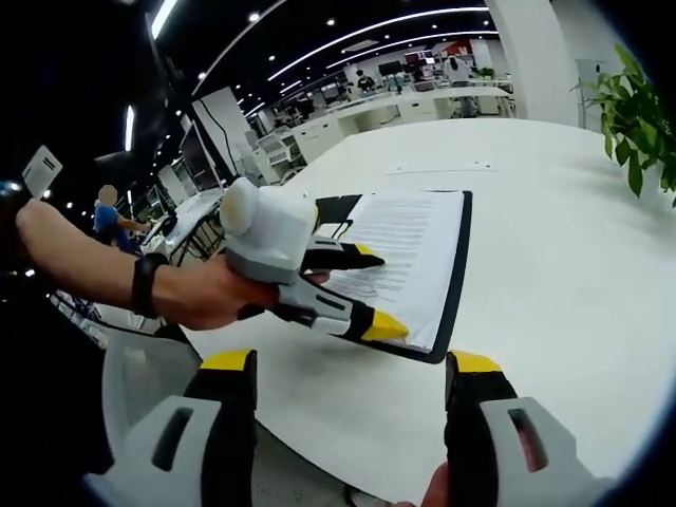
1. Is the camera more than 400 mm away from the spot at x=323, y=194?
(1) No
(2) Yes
2
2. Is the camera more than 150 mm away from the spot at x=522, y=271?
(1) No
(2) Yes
2
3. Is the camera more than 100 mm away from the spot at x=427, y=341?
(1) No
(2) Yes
2
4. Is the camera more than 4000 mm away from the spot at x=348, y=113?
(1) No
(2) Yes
1
